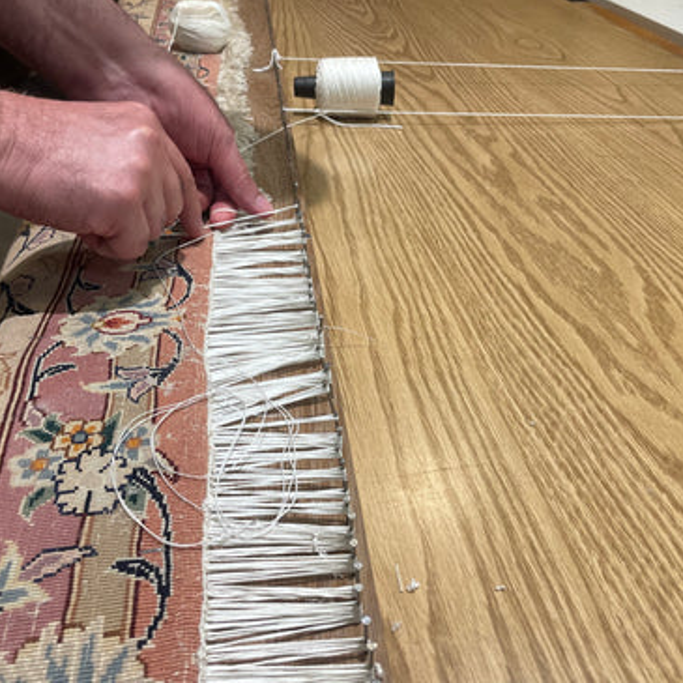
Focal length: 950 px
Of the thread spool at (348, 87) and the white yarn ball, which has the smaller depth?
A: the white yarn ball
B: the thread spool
B: the thread spool
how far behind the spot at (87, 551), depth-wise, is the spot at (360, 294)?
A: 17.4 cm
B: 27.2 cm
A: 17.4 cm
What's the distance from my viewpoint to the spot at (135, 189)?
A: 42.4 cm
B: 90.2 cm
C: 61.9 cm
C: 61.9 cm
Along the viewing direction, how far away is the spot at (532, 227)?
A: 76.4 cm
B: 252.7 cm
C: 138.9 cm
A: 76.4 cm
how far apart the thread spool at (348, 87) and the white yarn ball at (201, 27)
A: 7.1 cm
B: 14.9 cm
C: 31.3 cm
C: 31.3 cm
